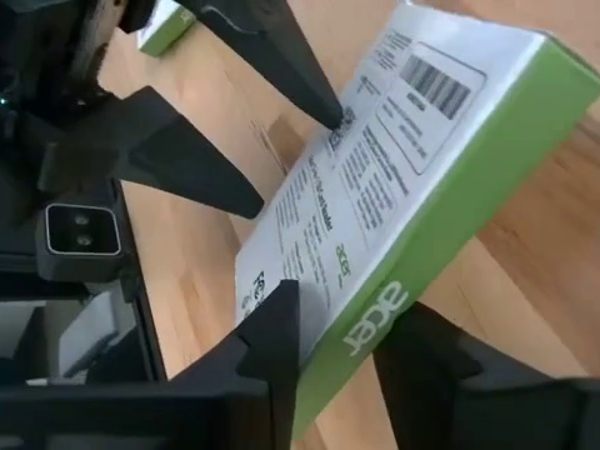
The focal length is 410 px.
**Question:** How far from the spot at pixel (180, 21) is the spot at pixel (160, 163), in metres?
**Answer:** 0.162 m

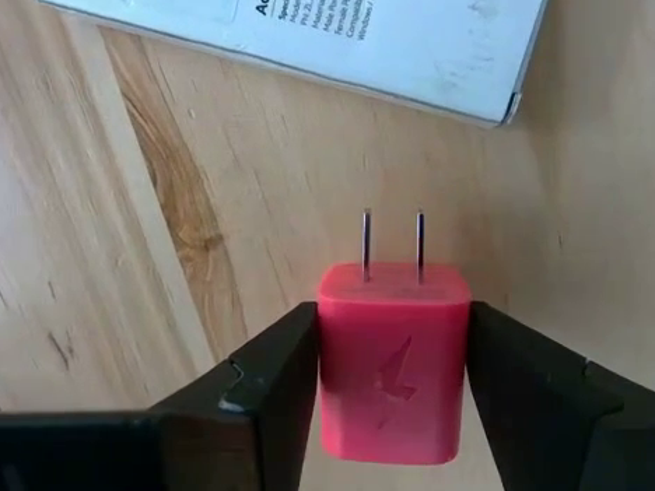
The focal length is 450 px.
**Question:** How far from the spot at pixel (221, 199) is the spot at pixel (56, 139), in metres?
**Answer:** 0.052 m

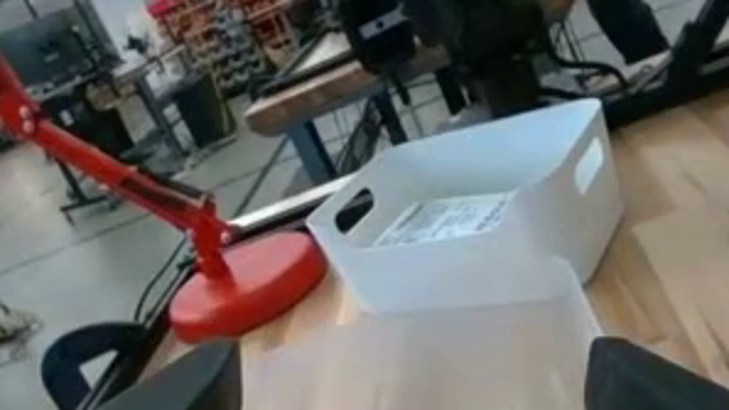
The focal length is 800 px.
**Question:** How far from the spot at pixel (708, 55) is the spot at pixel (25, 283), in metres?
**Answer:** 4.438 m

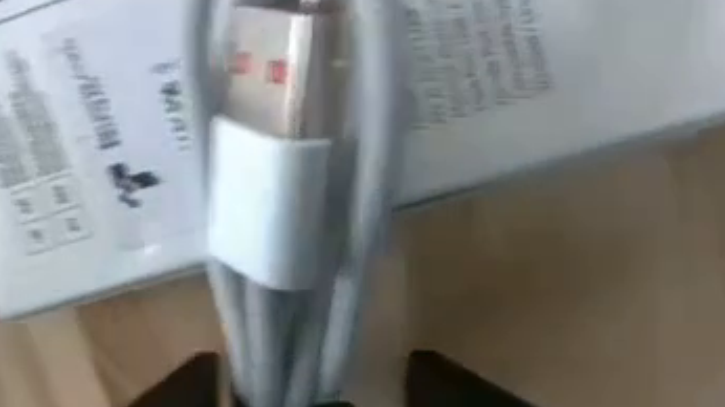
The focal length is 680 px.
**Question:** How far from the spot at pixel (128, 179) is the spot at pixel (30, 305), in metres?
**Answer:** 0.023 m

